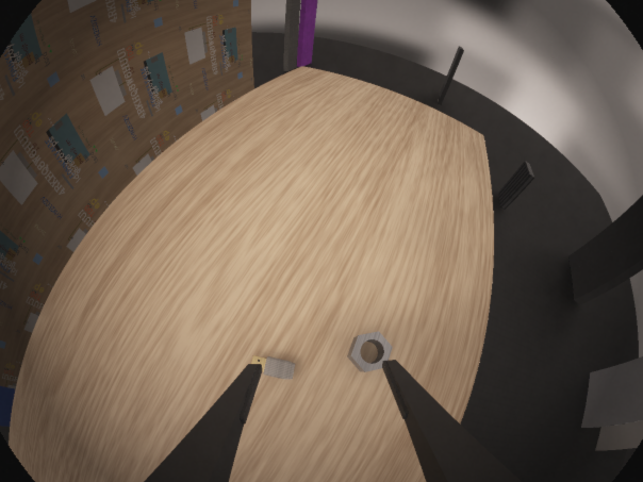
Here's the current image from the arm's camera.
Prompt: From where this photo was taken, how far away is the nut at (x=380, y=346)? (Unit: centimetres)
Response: About 18.1 centimeters.

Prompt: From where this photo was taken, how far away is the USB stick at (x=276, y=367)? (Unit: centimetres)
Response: About 16.6 centimeters.

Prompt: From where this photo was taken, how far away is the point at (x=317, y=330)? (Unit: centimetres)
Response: About 19.5 centimeters.

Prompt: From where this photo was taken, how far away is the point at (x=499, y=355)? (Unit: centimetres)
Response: About 76.3 centimeters.

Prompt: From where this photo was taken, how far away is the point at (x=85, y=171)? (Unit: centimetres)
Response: About 28.1 centimeters.

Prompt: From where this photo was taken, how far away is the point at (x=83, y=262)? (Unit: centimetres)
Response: About 19.2 centimeters.

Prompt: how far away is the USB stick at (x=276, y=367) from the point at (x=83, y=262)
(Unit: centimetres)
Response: Best guess: 29.1 centimeters.

